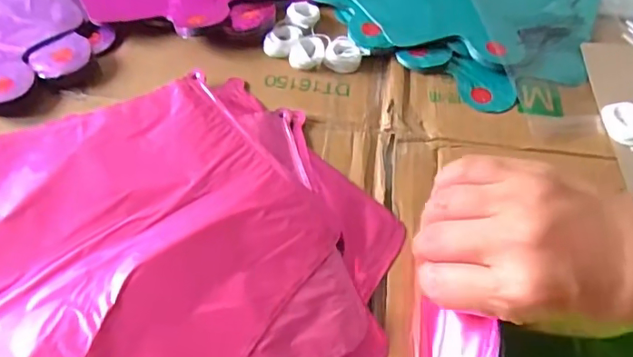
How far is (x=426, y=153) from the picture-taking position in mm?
353

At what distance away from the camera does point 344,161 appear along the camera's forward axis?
35.2 centimetres

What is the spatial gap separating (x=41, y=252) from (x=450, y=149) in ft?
0.869

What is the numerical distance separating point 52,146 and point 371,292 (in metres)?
0.228

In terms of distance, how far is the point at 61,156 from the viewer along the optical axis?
33.9 cm

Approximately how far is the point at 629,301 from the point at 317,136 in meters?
0.213

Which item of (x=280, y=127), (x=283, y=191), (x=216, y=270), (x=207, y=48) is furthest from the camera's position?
(x=207, y=48)

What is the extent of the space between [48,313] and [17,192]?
0.091 m

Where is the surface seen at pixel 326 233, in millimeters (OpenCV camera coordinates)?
(6, 33, 309)

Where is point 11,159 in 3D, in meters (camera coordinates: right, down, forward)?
(-0.198, -0.012, 0.340)

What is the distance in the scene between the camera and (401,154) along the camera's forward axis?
35.3 cm

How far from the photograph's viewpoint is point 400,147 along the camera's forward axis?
0.356m

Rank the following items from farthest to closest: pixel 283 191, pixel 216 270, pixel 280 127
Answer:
pixel 280 127 > pixel 283 191 > pixel 216 270

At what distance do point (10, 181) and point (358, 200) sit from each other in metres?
0.218

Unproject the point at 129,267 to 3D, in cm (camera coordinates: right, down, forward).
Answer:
(-10.4, 4.9, 29.0)

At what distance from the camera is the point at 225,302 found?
0.919 ft

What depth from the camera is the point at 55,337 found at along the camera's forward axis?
26.7 cm

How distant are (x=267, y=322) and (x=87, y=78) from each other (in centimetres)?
23.6

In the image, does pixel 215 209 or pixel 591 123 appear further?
pixel 591 123

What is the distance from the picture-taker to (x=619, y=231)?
8.49 inches

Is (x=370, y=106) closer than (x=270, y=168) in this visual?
No

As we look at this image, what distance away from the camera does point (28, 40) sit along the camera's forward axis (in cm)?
40.1

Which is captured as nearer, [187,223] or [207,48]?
[187,223]
